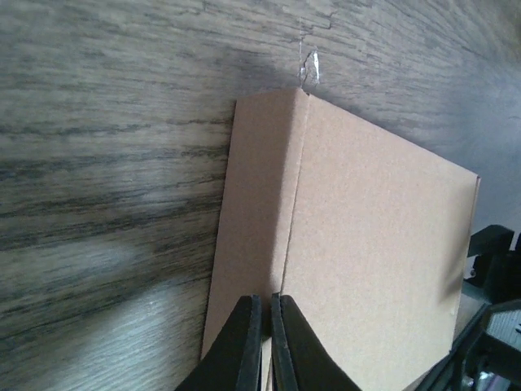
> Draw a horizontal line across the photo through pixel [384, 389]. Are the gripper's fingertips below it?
No
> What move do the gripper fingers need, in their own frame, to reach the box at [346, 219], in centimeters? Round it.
Right by 3 centimeters, then up by 1 centimeter, then forward by 3 centimeters
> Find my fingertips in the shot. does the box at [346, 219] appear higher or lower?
Higher
